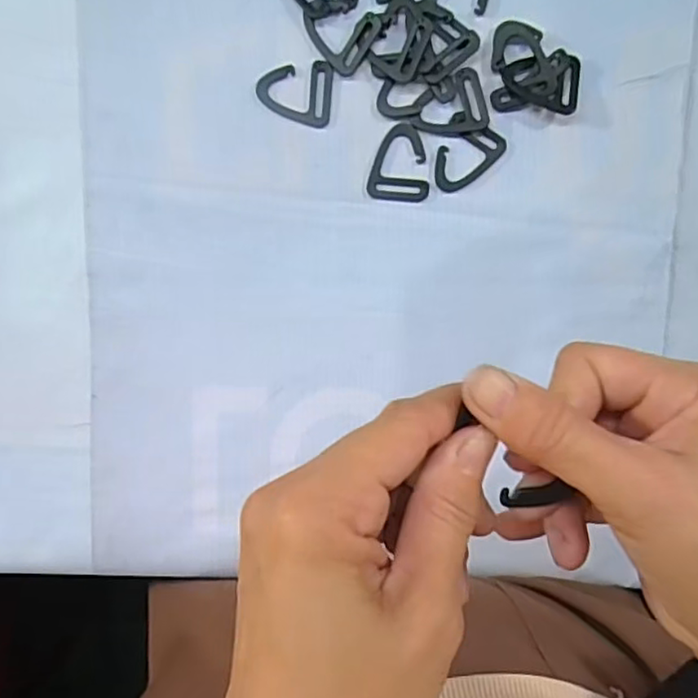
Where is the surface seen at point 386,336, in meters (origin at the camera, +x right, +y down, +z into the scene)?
(0.023, -0.008, 0.383)

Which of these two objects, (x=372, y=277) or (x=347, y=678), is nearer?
(x=347, y=678)

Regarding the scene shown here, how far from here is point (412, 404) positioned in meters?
0.187

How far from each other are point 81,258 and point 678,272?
0.364 meters

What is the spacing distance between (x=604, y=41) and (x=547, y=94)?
0.044m

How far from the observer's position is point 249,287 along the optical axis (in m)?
0.388

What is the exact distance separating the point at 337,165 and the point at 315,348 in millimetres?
111

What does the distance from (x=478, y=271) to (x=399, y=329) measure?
59mm

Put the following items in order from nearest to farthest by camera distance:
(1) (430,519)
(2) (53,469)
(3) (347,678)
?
(3) (347,678) → (1) (430,519) → (2) (53,469)

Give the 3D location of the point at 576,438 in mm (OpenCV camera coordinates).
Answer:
(63, 25, 173)

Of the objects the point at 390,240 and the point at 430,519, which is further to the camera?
the point at 390,240

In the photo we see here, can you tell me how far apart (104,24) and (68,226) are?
0.121 m

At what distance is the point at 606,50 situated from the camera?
0.362m

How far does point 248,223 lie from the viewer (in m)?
0.384

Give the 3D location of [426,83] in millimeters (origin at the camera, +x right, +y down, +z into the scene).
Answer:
(45, -154, 366)

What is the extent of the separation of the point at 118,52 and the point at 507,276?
26.7cm

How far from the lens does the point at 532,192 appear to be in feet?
1.236

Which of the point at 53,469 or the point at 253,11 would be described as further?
the point at 53,469

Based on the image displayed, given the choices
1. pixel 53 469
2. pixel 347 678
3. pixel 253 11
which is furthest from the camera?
pixel 53 469

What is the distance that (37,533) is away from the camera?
16.17 inches

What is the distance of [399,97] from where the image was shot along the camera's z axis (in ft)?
1.211

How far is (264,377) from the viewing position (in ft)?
1.286

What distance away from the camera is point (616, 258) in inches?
14.88
